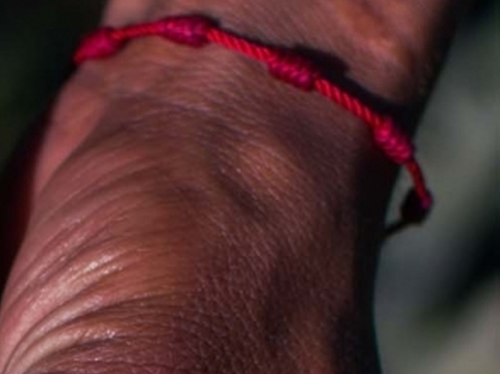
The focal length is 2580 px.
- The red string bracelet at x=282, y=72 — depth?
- It's about 0.481 m away.
